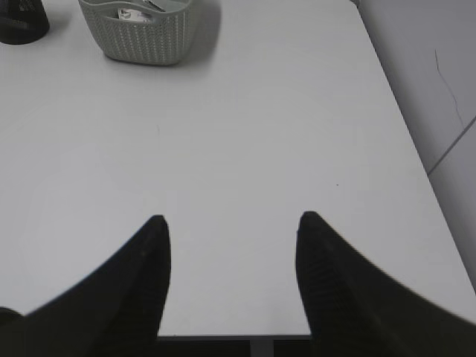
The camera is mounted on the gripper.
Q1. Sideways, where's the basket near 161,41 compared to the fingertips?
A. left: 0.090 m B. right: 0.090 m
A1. A.

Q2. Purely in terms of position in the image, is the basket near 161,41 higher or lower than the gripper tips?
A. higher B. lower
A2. A.

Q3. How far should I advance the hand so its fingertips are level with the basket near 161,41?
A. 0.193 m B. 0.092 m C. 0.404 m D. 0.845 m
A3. C.

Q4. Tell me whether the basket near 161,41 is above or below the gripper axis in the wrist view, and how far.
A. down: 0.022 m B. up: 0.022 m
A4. B.

